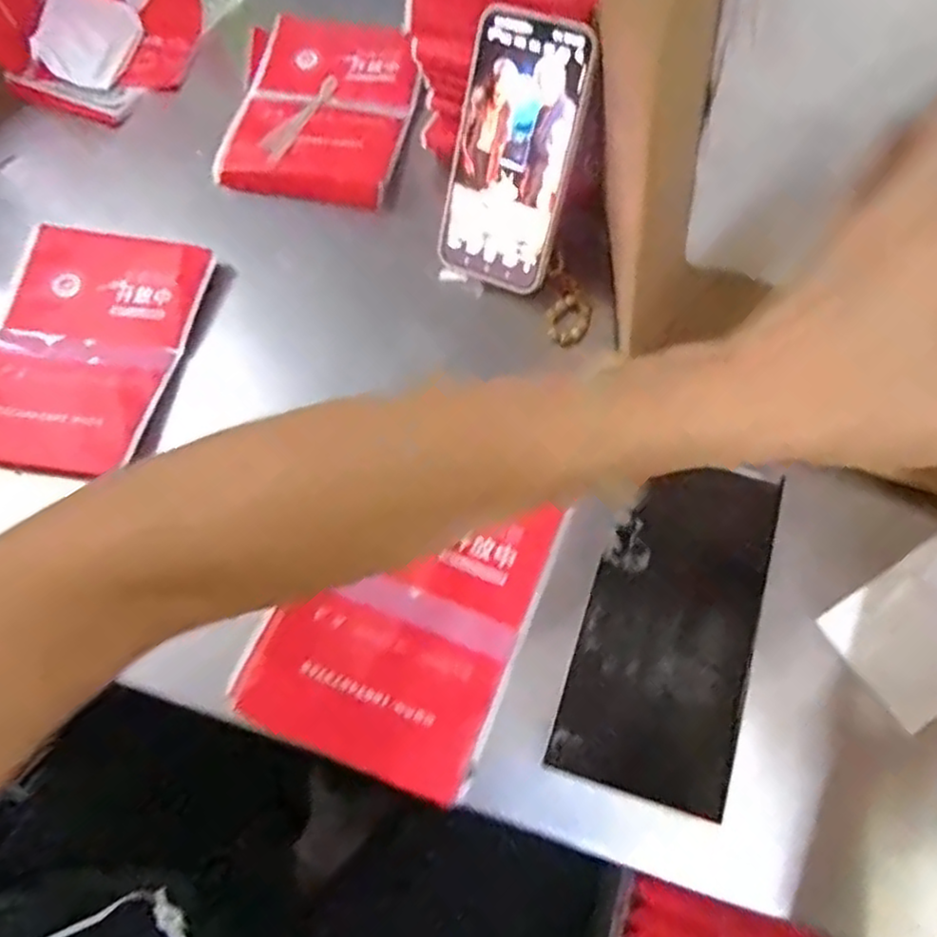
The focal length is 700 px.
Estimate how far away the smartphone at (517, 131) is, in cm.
42.5
